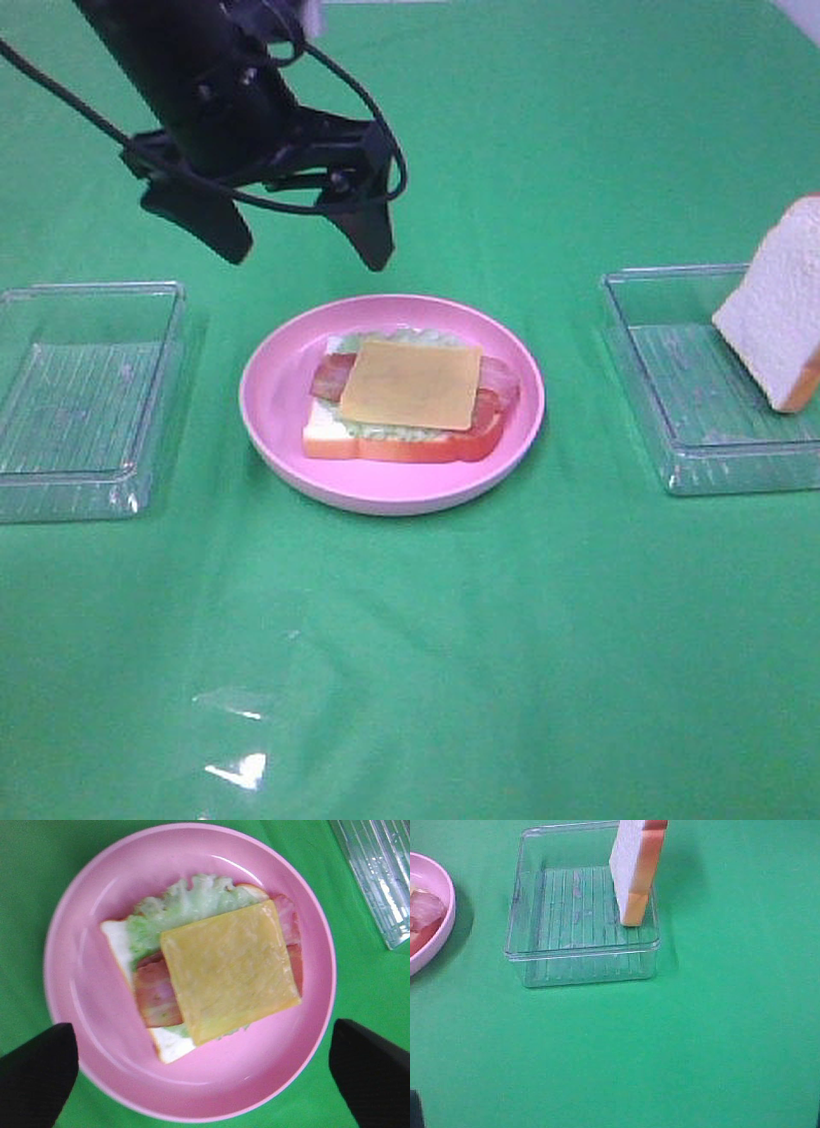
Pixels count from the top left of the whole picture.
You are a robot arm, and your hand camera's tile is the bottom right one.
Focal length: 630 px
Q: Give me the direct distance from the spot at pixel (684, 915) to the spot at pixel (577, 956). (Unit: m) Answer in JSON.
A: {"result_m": 0.111}
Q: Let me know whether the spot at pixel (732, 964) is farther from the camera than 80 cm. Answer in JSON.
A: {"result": false}
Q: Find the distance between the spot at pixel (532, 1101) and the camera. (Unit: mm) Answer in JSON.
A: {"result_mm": 387}
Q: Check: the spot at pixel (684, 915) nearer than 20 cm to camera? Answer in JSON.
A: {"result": false}
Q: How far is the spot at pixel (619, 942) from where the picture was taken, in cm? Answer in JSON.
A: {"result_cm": 49.1}
